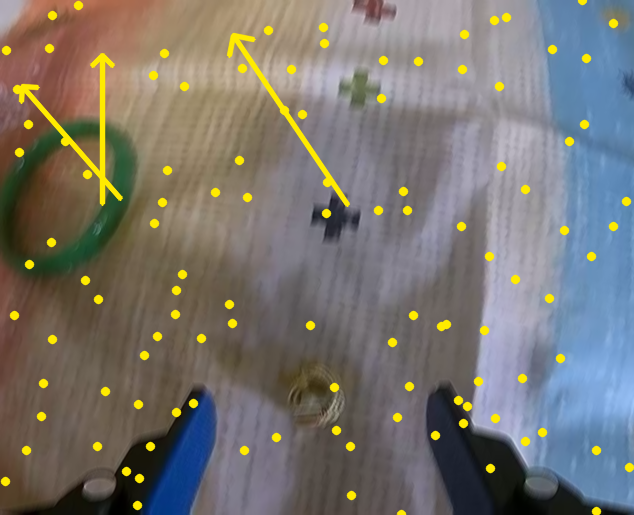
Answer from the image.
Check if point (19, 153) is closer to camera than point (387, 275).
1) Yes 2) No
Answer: 2) No
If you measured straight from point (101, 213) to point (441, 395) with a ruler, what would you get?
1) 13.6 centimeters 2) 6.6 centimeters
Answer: 1) 13.6 centimeters
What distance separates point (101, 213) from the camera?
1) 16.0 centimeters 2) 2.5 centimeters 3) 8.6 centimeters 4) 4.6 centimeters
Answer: 1) 16.0 centimeters
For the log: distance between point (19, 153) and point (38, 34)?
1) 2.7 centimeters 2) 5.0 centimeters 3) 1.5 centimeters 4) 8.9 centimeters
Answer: 4) 8.9 centimeters
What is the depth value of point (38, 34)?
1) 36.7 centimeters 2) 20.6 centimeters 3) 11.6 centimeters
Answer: 2) 20.6 centimeters
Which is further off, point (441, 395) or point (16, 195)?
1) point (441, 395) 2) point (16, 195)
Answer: 2) point (16, 195)
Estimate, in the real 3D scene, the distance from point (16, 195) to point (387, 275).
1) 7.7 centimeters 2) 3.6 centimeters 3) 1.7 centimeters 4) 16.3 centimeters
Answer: 4) 16.3 centimeters
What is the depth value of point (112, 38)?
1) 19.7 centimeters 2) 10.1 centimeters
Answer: 1) 19.7 centimeters
